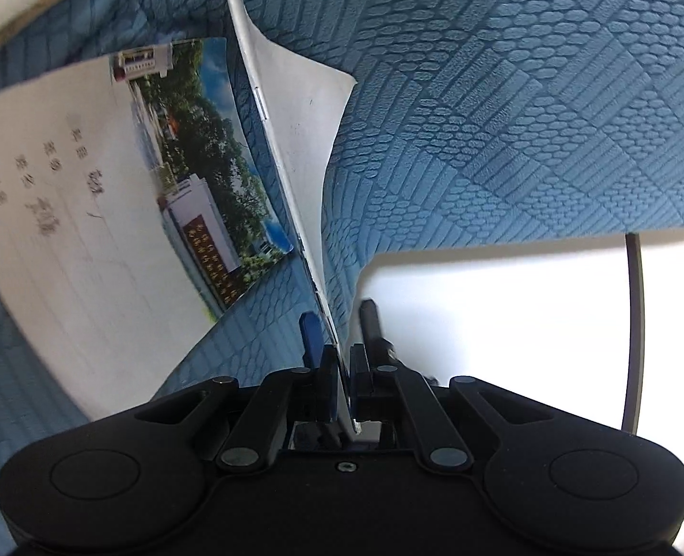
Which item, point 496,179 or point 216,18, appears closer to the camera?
point 216,18

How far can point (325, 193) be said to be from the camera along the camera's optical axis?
0.32 m

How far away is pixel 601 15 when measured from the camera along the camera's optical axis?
4.24 inches

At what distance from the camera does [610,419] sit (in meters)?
0.30

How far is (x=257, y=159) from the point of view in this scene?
241 millimetres

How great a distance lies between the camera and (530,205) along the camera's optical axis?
0.28m

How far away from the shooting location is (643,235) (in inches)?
13.62

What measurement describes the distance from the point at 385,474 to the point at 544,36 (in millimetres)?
208

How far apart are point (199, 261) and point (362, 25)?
167 millimetres

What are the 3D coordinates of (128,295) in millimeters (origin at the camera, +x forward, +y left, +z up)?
(160, 109, -10)

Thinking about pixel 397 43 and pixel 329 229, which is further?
pixel 329 229

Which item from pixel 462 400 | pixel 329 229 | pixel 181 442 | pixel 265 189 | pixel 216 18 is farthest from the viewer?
pixel 329 229

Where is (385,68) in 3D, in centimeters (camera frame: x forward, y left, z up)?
(19.2, -2.7, 12.8)

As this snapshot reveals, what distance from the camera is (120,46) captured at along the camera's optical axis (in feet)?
0.43

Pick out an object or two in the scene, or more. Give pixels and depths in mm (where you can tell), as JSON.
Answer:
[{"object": "thin white stapled booklet", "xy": [295, 124]}, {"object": "blue textured blanket", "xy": [514, 109], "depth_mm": 193}, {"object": "thin dark curved bar", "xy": [637, 328], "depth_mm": 322}]

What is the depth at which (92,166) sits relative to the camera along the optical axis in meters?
0.13

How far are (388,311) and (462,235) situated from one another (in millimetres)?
181

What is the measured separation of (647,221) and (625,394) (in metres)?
0.21
